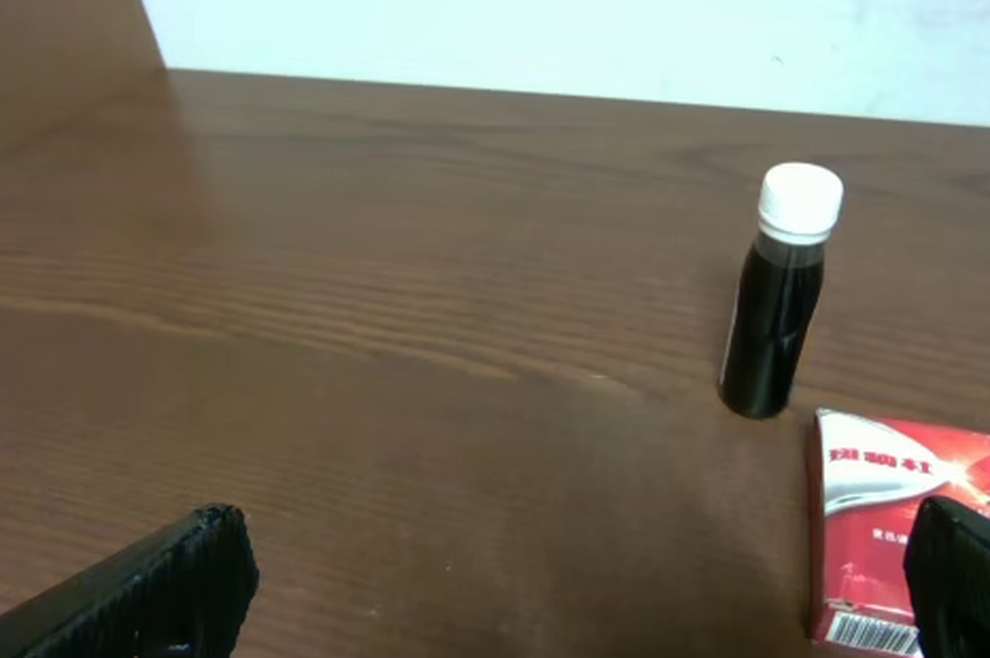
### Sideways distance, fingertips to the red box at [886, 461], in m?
Right 0.121 meters

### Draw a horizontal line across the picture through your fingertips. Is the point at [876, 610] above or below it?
Below

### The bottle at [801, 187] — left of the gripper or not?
No

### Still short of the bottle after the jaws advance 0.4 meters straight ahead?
No

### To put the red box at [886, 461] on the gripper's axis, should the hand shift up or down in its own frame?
Down

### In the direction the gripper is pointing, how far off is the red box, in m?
0.133 meters

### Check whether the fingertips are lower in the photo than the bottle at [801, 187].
Yes

